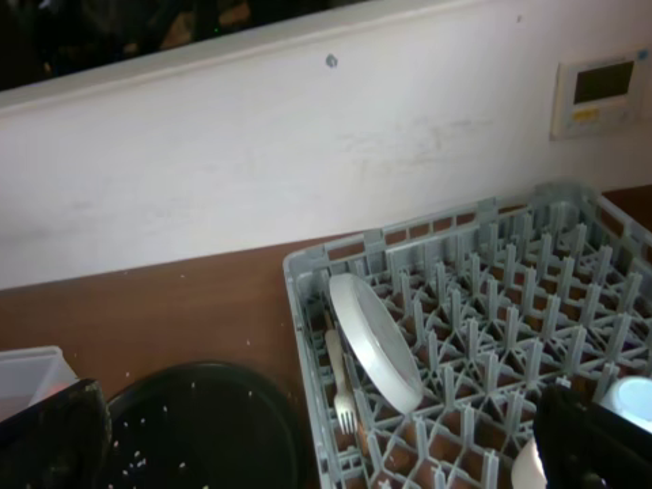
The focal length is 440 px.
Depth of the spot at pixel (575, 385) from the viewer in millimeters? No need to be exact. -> 540 mm from the camera.
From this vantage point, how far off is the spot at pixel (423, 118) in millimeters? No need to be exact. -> Around 738 mm.
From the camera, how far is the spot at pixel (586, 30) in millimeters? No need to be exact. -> About 653 mm from the camera.
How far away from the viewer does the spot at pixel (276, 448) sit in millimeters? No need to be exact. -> Around 559 mm.
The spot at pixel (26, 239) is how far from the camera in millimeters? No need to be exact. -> 889 mm from the camera.
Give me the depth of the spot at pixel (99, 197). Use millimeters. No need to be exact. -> Close to 829 mm.
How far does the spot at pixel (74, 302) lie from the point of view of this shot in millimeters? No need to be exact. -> 892 mm from the camera.
